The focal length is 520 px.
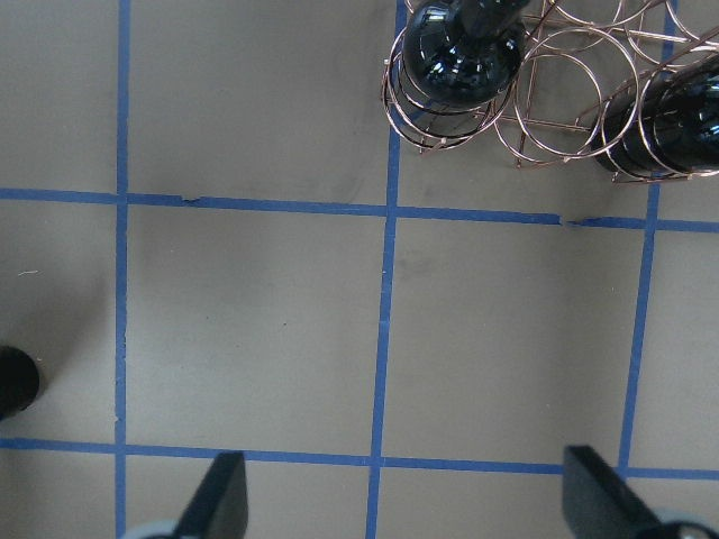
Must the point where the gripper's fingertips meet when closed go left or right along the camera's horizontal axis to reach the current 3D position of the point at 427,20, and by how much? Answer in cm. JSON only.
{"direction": "right", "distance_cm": 2.4}

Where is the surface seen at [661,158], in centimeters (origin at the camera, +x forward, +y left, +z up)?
(35.5, -20.2, 7.4)

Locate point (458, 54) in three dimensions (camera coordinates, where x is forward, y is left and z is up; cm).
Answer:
(28.6, -5.1, 11.7)

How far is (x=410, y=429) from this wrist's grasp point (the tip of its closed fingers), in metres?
0.350

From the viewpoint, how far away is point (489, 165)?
46.7 centimetres

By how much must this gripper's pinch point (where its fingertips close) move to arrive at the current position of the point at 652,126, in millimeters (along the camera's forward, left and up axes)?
(194, -185, 156)

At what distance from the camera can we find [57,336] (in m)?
0.485

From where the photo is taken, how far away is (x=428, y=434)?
495 mm

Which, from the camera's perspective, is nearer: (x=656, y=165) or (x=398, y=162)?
(x=656, y=165)

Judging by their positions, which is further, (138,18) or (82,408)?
(82,408)

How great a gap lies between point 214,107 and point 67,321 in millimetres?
241

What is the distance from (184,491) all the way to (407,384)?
0.240m

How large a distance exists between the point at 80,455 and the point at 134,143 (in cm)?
30.2

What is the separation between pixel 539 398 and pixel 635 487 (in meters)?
0.133

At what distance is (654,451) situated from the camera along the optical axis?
49.7 cm

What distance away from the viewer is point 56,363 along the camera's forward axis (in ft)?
1.600

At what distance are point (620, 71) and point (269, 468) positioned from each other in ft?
1.601

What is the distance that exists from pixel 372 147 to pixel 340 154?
1.14 inches

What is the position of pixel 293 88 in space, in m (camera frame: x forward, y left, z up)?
(0.460, 0.064, 0.158)

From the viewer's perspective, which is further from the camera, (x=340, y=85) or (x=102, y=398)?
(x=102, y=398)

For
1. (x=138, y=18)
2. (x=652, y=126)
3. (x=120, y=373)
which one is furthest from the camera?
(x=120, y=373)

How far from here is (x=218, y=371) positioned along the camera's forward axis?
0.488 metres

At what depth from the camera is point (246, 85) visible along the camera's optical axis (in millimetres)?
459

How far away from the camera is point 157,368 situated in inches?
19.22

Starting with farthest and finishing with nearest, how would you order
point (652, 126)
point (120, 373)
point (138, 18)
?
point (120, 373)
point (138, 18)
point (652, 126)

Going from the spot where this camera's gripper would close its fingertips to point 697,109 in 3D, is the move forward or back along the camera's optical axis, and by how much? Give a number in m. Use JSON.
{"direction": "forward", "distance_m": 0.154}

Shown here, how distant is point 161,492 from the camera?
1.647 ft
